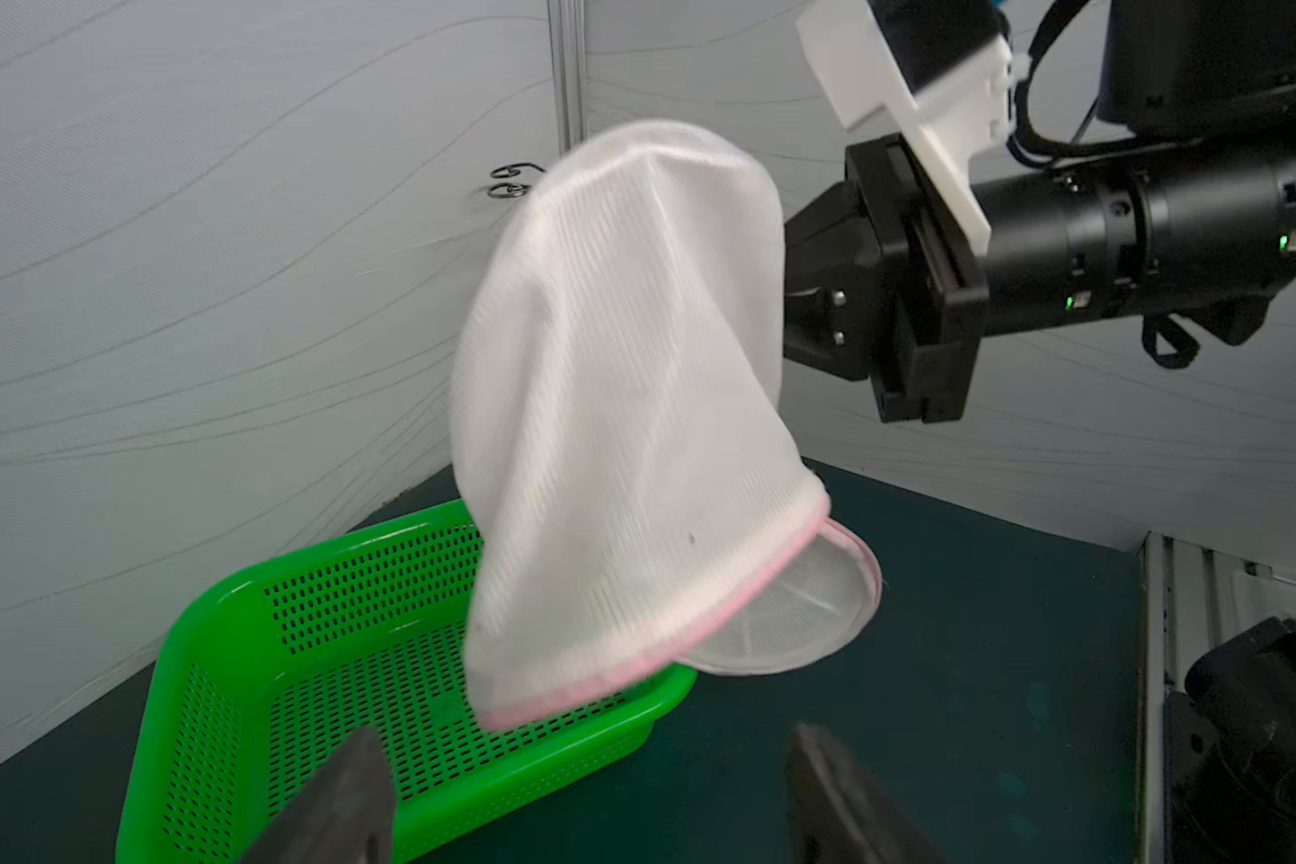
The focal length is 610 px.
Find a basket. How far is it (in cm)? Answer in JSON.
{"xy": [322, 646], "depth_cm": 53.7}
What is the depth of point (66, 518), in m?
0.49
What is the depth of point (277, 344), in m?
0.60
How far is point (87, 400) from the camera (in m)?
0.48
